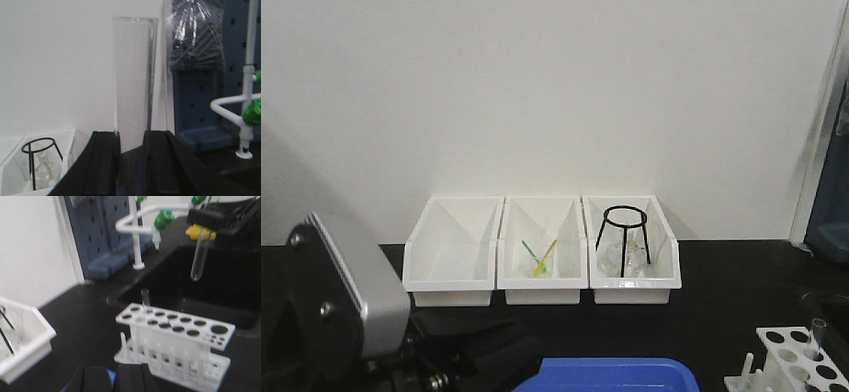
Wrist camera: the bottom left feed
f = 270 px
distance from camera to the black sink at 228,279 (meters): 1.060
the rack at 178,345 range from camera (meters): 0.520
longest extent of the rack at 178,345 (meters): 0.201
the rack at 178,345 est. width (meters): 0.138
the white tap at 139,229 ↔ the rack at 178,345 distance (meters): 0.424
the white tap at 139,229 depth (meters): 0.804
